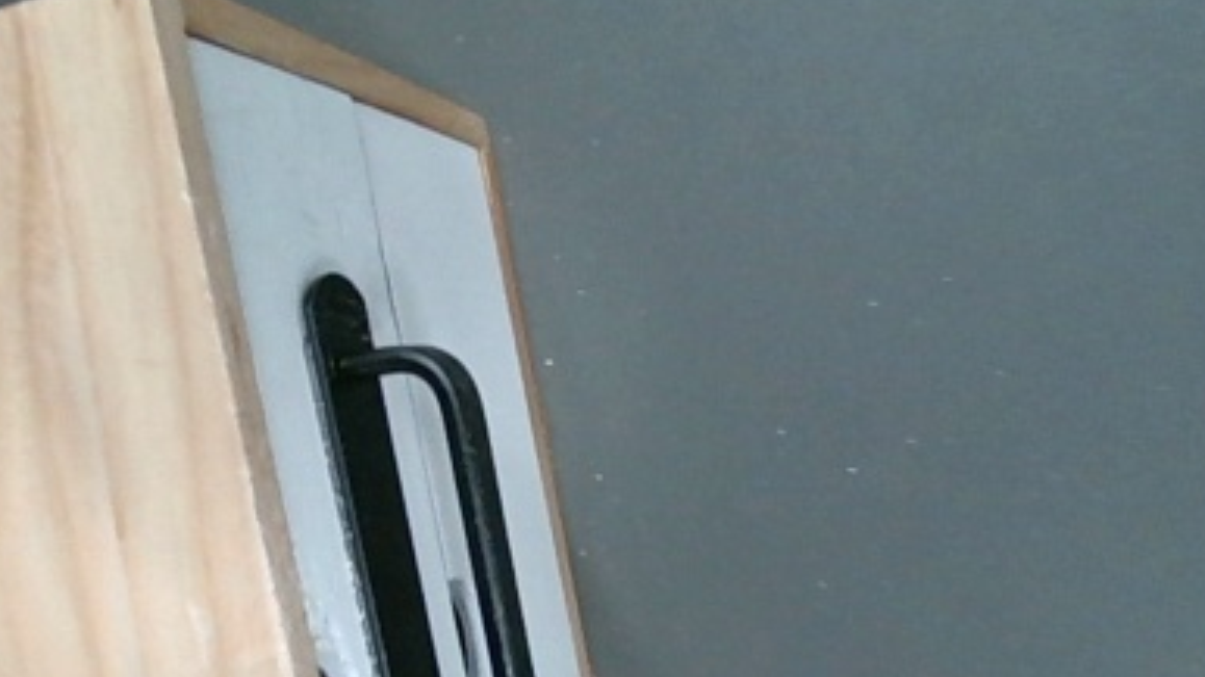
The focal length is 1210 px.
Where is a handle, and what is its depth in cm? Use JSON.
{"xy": [348, 366], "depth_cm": 29.8}
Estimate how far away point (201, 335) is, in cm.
25.5
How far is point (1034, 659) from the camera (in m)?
0.434
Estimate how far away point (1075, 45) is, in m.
0.399
